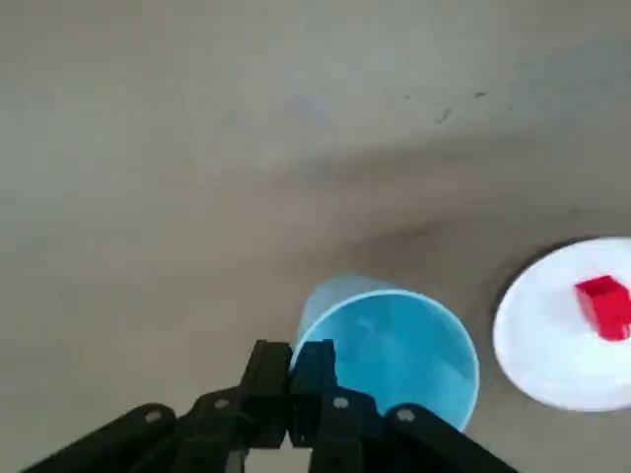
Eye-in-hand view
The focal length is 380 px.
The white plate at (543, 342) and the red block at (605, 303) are 71 mm apart.
